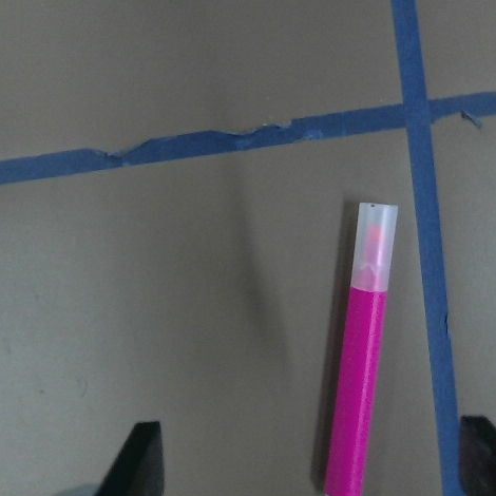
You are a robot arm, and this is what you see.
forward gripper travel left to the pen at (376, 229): 4.5 centimetres
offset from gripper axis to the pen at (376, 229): 3.0 centimetres to the right; 6.5 centimetres up
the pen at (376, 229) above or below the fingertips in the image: above
